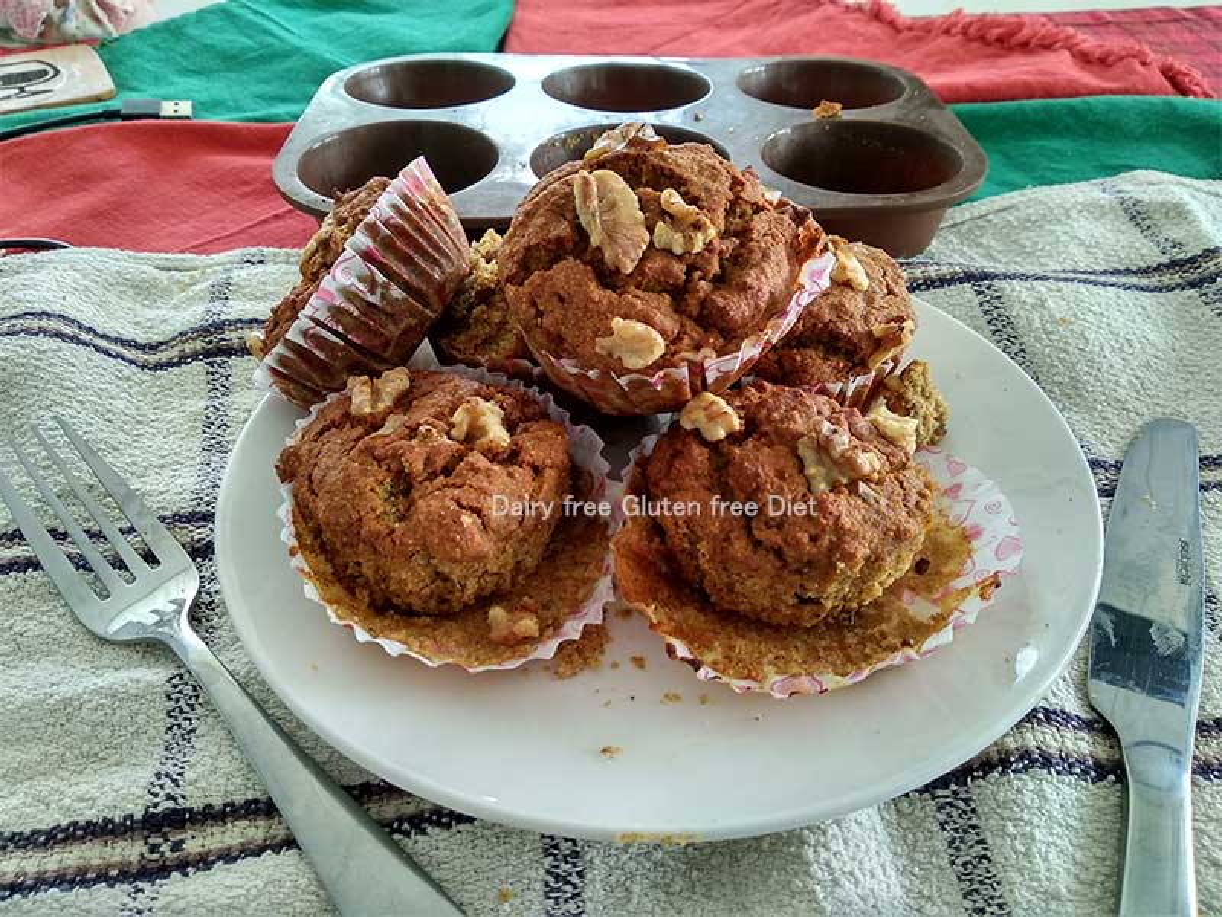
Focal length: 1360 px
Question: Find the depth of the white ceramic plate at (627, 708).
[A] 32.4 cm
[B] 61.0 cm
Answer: [A]

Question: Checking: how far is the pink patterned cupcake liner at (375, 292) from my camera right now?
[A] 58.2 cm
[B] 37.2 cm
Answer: [B]

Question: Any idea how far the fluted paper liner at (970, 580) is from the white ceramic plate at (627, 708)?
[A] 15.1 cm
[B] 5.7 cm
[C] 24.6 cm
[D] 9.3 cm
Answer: [D]

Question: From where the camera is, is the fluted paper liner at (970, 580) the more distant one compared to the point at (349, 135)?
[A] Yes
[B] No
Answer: [B]

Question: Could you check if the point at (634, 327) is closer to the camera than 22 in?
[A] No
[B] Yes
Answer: [B]

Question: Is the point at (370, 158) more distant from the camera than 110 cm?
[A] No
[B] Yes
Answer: [A]

